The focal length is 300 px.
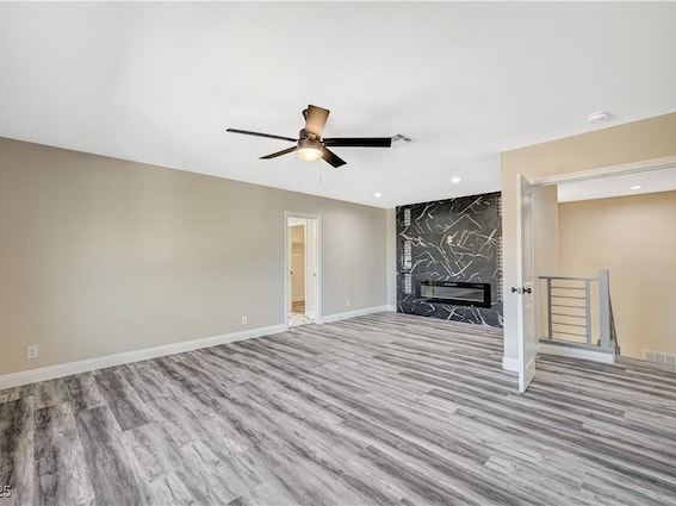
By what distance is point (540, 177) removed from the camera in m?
3.50

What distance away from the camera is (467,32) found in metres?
1.77

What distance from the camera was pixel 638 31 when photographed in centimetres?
182

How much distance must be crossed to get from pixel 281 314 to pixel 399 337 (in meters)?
2.10

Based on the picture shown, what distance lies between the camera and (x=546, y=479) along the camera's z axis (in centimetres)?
185

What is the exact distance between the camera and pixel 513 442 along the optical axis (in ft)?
7.25

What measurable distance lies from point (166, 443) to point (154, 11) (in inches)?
107

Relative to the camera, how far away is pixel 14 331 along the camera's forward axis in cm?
302

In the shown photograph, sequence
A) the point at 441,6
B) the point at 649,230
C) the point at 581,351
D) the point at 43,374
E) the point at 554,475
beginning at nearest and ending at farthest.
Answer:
the point at 441,6, the point at 554,475, the point at 43,374, the point at 581,351, the point at 649,230

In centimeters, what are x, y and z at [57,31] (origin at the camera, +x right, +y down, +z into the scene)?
(-160, -126, 166)

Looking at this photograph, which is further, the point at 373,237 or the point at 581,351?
the point at 373,237

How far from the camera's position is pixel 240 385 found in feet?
10.3

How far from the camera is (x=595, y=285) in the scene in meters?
6.43

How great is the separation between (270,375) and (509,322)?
111 inches

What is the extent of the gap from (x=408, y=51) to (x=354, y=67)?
0.36 m

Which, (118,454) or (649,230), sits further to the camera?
(649,230)

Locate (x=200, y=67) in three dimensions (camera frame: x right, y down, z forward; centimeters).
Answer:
(-93, -126, 201)

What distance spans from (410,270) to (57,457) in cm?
644

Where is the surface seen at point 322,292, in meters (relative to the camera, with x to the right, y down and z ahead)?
(-0.33, 0.81, 6.19)

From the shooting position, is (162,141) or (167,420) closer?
(167,420)

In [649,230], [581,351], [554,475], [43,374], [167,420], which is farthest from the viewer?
[649,230]

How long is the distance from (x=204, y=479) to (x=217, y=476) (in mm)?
75

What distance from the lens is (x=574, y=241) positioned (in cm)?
683
